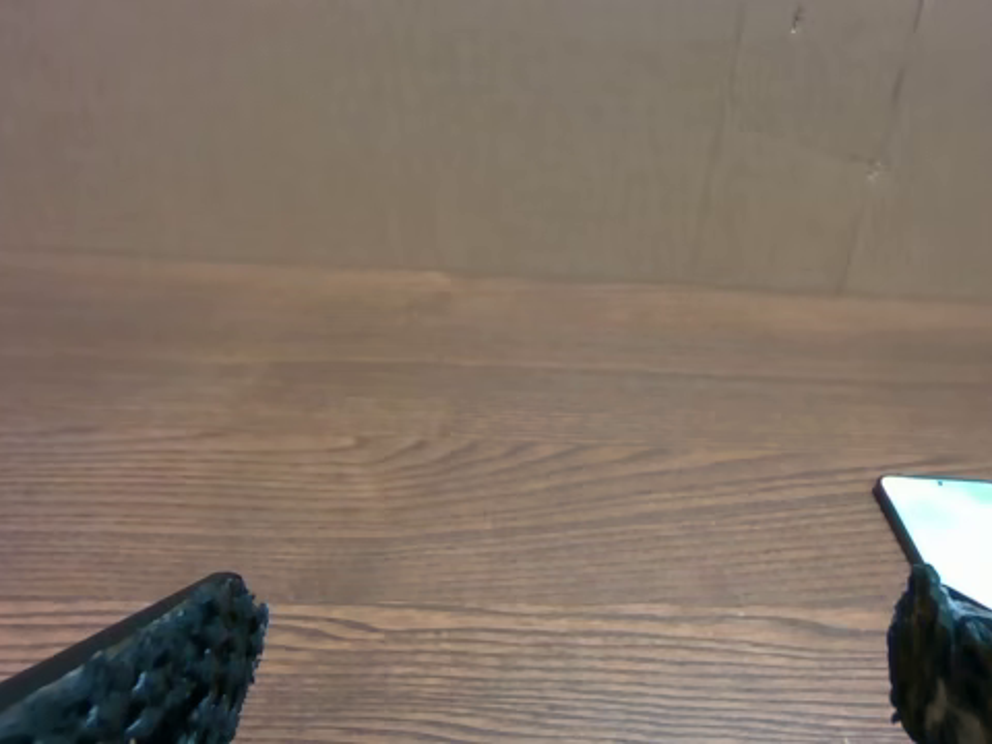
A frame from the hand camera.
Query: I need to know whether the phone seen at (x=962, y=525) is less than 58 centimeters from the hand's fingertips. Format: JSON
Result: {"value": true}
